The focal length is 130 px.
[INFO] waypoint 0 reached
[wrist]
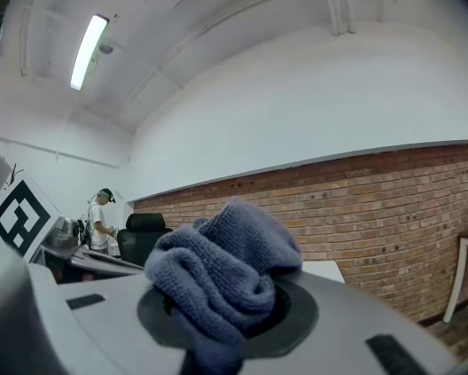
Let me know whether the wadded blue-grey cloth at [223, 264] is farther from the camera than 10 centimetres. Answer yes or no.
No
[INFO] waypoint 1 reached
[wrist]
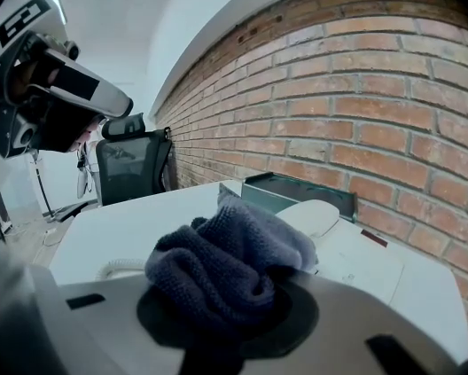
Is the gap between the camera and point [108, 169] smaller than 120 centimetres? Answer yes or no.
Yes
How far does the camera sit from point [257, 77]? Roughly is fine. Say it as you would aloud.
Forty centimetres
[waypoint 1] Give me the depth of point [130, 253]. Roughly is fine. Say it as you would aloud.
Eighteen centimetres
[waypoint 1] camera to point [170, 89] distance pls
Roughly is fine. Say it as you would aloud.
One hundred five centimetres
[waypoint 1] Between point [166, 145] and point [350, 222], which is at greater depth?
Point [166, 145]
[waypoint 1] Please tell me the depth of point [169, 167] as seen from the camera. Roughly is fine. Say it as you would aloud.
One hundred sixty-one centimetres
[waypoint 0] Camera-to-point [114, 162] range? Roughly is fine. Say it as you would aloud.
Two hundred twenty-six centimetres
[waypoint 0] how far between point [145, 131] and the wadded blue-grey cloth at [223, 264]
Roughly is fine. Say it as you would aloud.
Three hundred six centimetres
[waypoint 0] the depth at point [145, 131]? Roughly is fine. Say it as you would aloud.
Two hundred twenty-eight centimetres
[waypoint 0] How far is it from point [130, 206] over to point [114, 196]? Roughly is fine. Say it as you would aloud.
Thirty-nine centimetres
